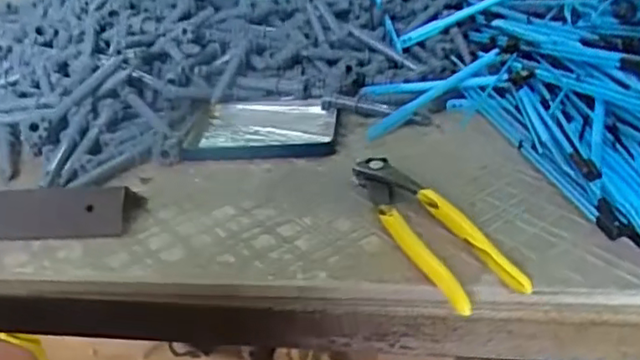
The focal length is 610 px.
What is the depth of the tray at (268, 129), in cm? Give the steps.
Opposite edges: (189, 132), (336, 127)
Real span parallel to the image plane ≈ 13.0 cm
Apparent span = sqrt((336 - 189)^2 + (132 - 127)^2) = 147 px
Depth = focal length * real span / apparent span = 610 * 13.0 / 147 = 53.9 cm
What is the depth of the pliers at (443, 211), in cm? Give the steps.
Opposite edges: (383, 157), (522, 293)
Real span parallel to the image plane ≈ 12.3 cm
Apparent span = sqrt((522 - 383)^2 + (293 - 157)^2) = 194 px
Depth = focal length * real span / apparent span = 610 * 12.3 / 194 = 38.7 cm
